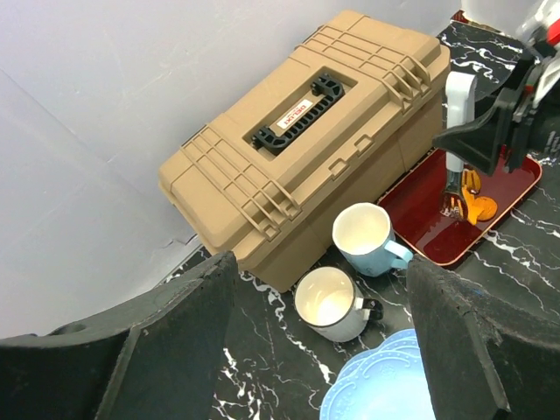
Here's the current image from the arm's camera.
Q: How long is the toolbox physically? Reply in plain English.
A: Probably 420 mm.
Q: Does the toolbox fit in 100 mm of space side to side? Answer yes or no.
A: No.
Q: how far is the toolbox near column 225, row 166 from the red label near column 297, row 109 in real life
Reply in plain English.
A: It comes to 137 mm.
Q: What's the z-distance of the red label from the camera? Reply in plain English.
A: I'd estimate 562 mm.
